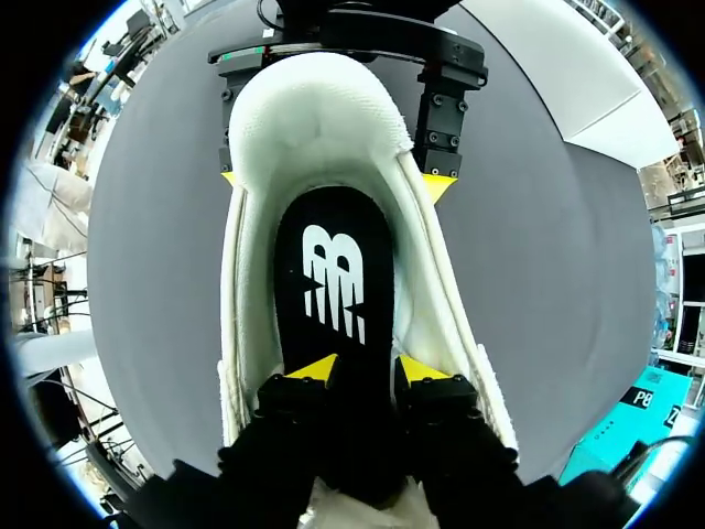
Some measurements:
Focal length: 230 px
Is point [557, 252] nearer the camera than point [292, 282], or is it the reverse? Format: JSON
=> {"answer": "point [292, 282]"}
Tell me the distance from the viewpoint to point [360, 282]. Report lengths in inches. Format: JSON
=> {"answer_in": 4.2}
Point [512, 108]: more than 3 inches from the lens or not? Format: JSON
=> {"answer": true}
Determine whether point [513, 331] is located at a distance greater than 4 inches from the camera. Format: JSON
=> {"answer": true}
Estimate the distance between the camera and point [199, 269]. Report lengths in inches. Format: JSON
=> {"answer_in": 5.8}
